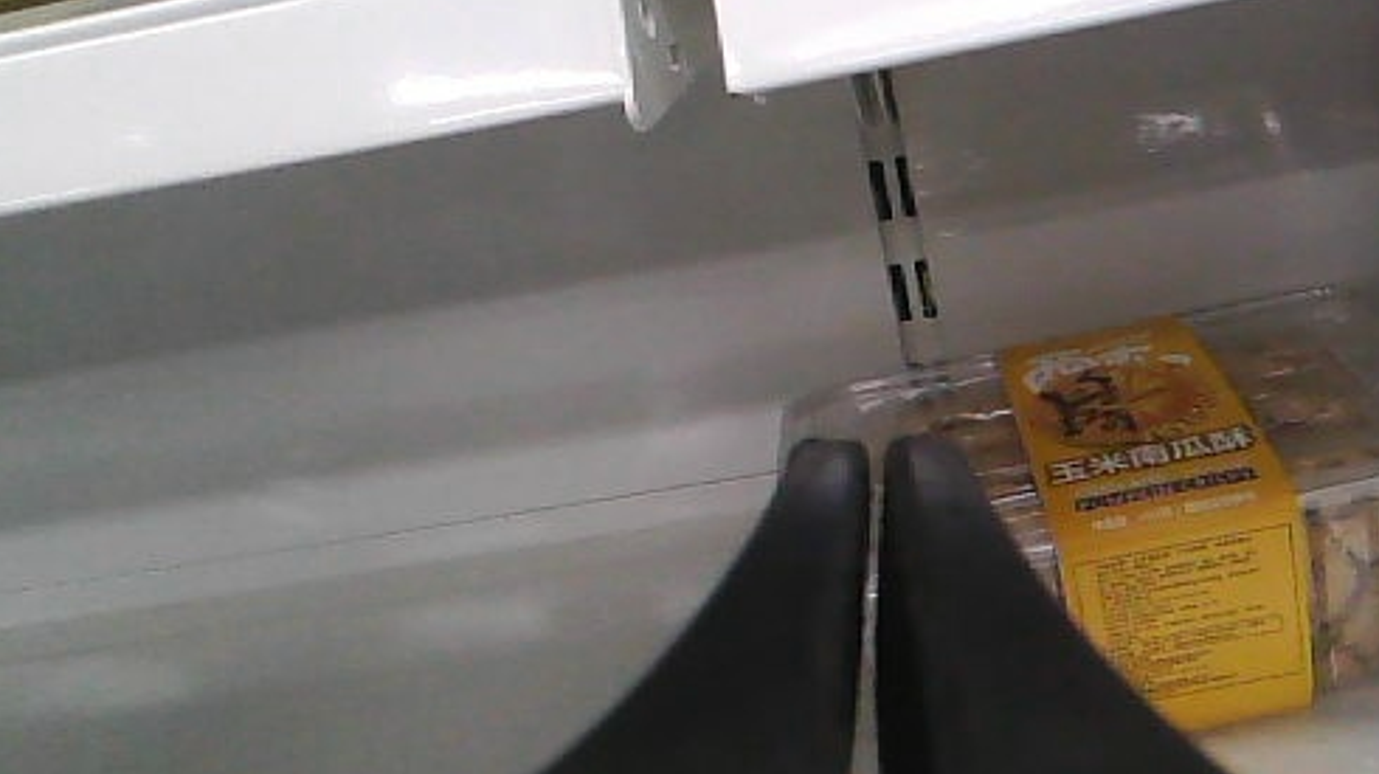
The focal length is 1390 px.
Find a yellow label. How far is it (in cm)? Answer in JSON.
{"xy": [1174, 516], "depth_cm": 42.6}
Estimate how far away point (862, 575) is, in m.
0.095
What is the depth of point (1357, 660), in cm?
45.6
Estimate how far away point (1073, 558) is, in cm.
42.4
